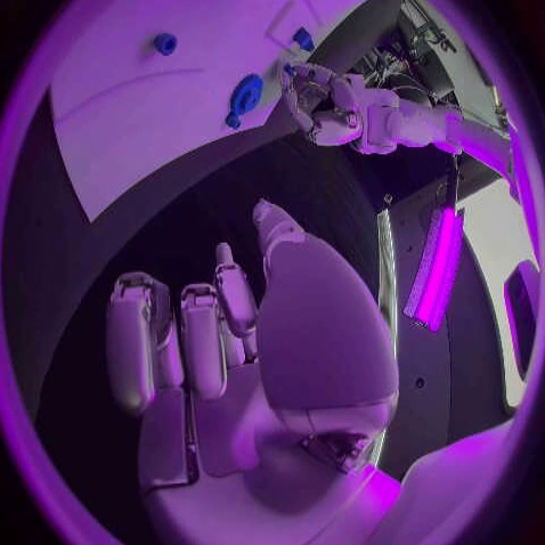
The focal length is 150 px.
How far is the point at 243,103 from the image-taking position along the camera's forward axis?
0.177 m

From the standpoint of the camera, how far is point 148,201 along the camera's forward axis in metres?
0.182

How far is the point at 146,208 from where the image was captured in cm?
18.7

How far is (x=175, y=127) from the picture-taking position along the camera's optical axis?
0.417 ft

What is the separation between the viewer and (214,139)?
218mm

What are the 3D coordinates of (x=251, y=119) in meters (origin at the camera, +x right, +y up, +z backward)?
(-0.043, 0.259, -0.260)

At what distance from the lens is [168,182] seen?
0.199 m

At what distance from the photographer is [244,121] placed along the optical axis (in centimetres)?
24.7

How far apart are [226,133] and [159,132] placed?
0.151 meters

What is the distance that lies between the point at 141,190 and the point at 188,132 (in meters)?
0.090

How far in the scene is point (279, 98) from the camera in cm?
27.5

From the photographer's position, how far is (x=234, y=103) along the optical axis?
0.555 feet

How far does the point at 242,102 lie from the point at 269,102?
0.121 m

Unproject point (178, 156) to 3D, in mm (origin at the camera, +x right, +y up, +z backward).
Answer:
(-136, 135, -174)

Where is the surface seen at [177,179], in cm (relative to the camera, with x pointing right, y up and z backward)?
(-16.3, 12.8, -21.5)

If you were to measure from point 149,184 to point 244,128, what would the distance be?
21.6 cm
